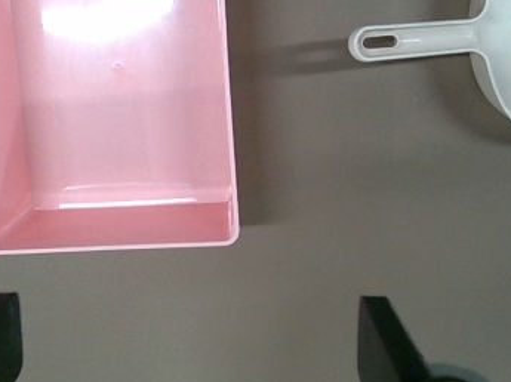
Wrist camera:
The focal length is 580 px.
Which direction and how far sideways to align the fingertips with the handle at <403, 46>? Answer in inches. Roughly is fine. 7in right, approximately.
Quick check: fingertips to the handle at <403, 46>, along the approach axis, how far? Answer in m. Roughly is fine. The handle at <403, 46>: 0.36m.
